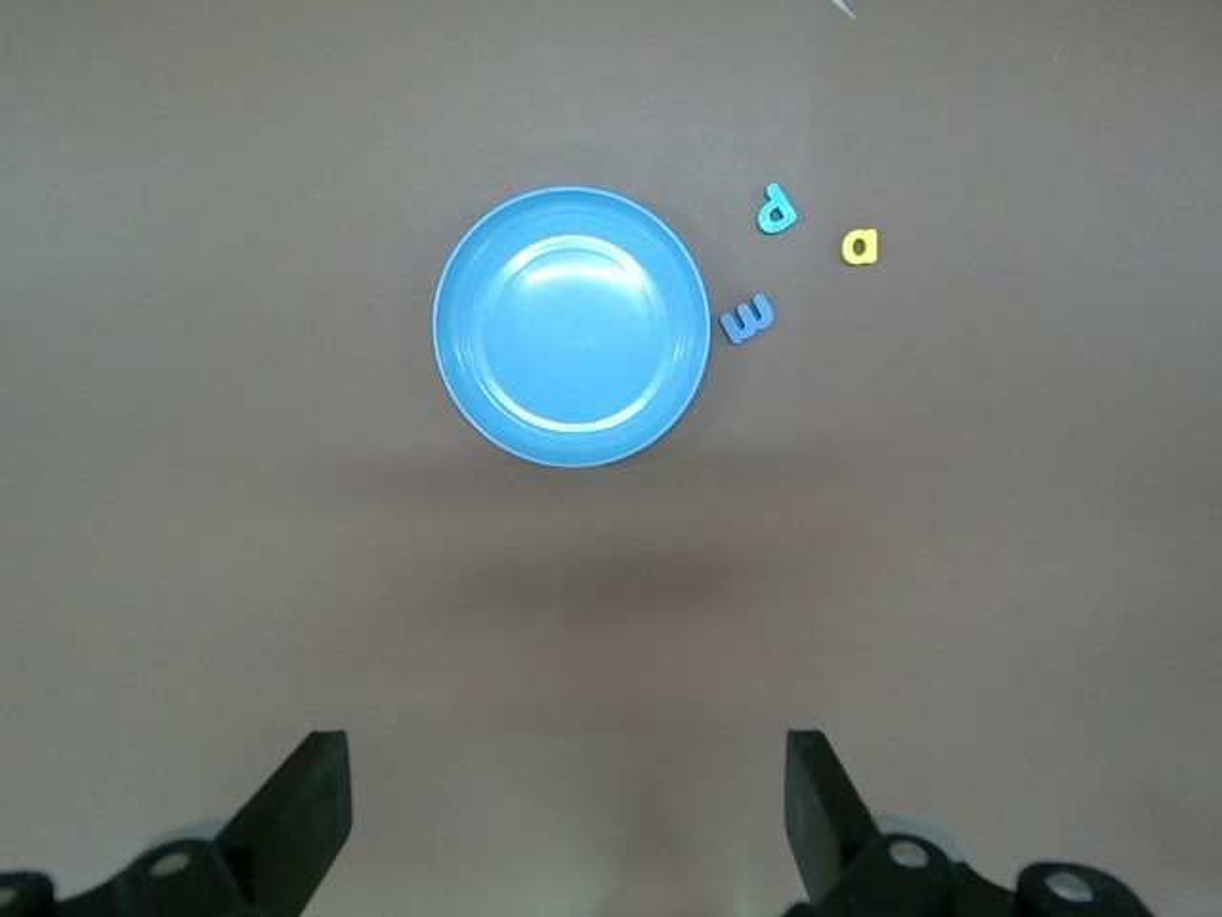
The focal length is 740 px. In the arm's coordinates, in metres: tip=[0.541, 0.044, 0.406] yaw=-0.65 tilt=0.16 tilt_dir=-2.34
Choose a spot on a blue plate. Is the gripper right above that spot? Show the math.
Blue plate: pixel (573, 325)
Going straight down, the gripper lands at: (612, 419)
Gap right in the image ≈ -0.027 m
Gap up in the image ≈ 0.070 m
Image right, in the arm's axes = (cos(yaw), sin(yaw)) = (cos(-0.65), sin(-0.65)) = (0.796, -0.605)
Image up, in the arm's axes = (-sin(yaw), cos(yaw)) = (0.605, 0.796)
Move = gap right * image right + gap up * image up = -0.027 * (0.796, -0.605) + 0.070 * (0.605, 0.796) = (0.021, 0.072) m
New position = tip + move = (0.541, 0.044) + (0.021, 0.072) = (0.562, 0.116) m
Distance to move = sqrt(0.021^2 + 0.072^2) = 0.075 m
Lined up (within 0.02 m)? 0.075 >= 0.02, so no
